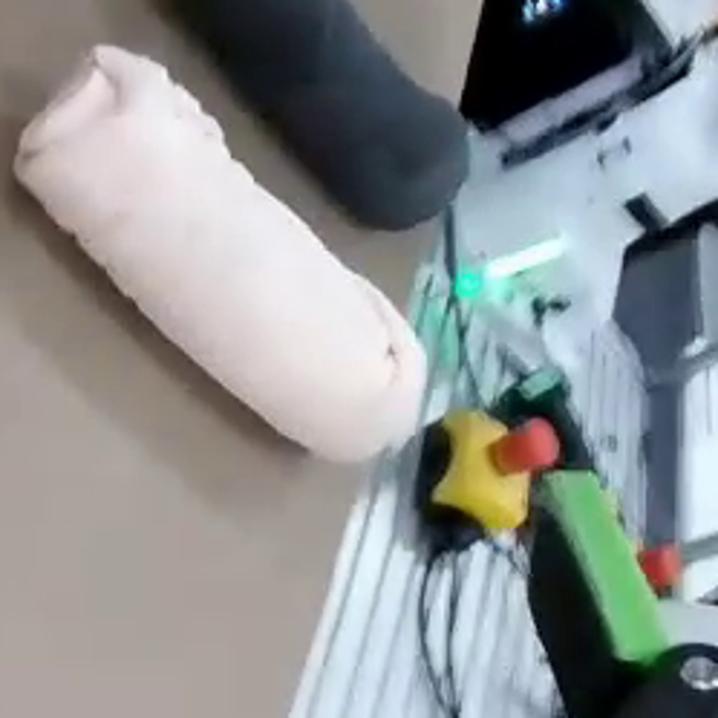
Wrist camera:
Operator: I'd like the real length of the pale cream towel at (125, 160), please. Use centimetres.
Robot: 21.6
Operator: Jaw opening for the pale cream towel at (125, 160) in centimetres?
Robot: 7.5
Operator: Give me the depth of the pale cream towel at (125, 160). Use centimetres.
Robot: 40.9
